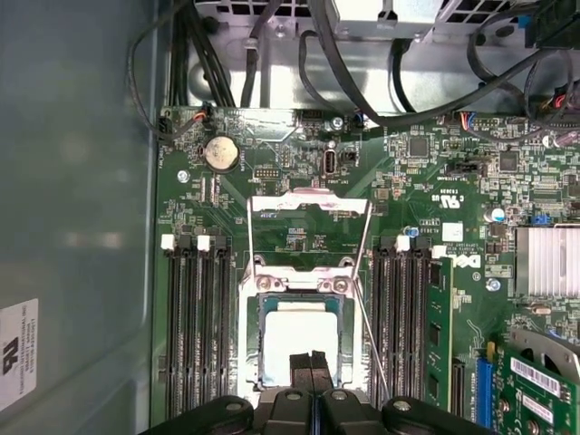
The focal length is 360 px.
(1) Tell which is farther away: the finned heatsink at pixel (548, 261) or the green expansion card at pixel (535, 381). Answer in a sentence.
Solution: In this photo, of the finned heatsink at pixel (548, 261) and the green expansion card at pixel (535, 381), the more distant one is the finned heatsink.
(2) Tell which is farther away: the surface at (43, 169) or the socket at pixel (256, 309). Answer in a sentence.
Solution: In this photo, of the surface at (43, 169) and the socket at pixel (256, 309), the more distant one is the socket at pixel (256, 309).
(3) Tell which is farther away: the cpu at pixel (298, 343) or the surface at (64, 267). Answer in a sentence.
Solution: In this photo, of the cpu at pixel (298, 343) and the surface at (64, 267), the more distant one is the cpu at pixel (298, 343).
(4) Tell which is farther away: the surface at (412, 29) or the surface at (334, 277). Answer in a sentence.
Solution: In this photo, of the surface at (412, 29) and the surface at (334, 277), the more distant one is the surface at (334, 277).
